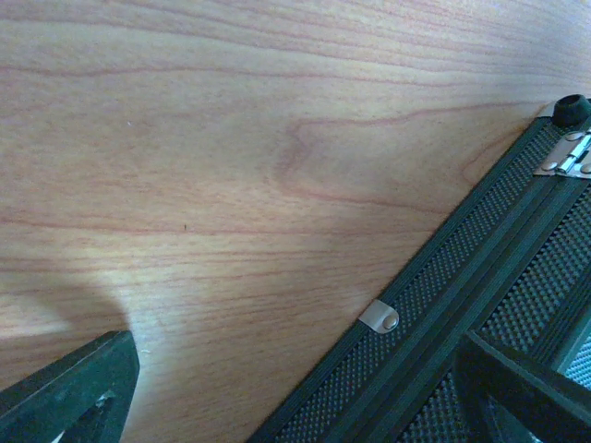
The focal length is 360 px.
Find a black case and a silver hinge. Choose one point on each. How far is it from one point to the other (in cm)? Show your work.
Black case: at (501, 272), depth ~ 12.5 cm
Silver hinge: at (380, 316), depth ~ 13.6 cm
Difference across the image ~ 4.4 cm
Depth difference = 13.6 - 12.5 = 1.1 cm
Distance = sqrt(difference across the image**2 + depth difference**2) = sqrt(4.4**2 + 1.1**2) = 4.5 cm
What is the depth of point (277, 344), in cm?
12.4
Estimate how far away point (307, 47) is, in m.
0.109
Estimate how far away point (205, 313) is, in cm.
10.8
